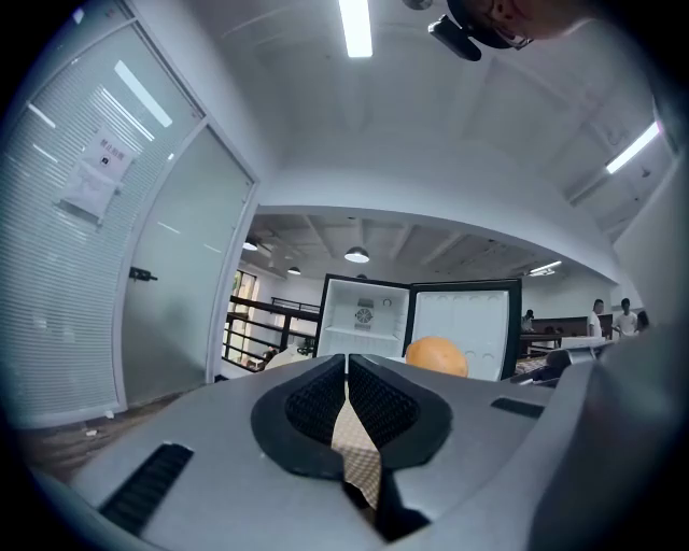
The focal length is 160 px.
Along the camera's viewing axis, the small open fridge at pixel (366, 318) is 0.91 metres out.
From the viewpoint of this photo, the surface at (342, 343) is 0.89 metres away.
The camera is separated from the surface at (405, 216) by 1.66 metres.
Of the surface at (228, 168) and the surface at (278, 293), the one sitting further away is the surface at (278, 293).
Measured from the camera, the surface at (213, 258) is 1.41 metres away.
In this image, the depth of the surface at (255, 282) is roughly 4.72 metres.
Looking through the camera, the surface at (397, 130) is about 1.91 metres away.
